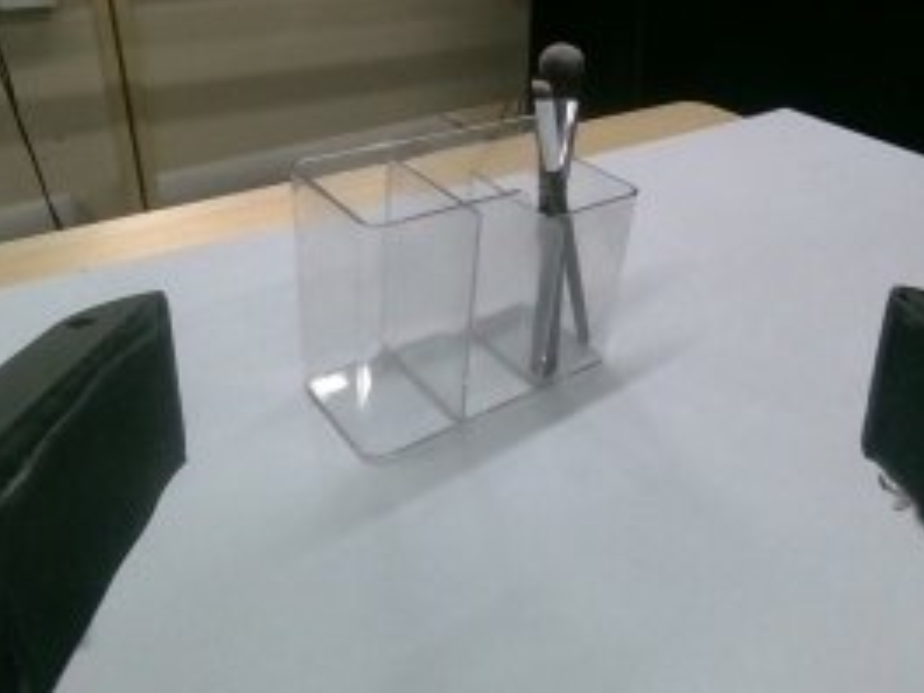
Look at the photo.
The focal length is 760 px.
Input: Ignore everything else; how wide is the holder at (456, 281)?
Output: 131 mm
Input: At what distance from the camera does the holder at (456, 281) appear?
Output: 265 mm
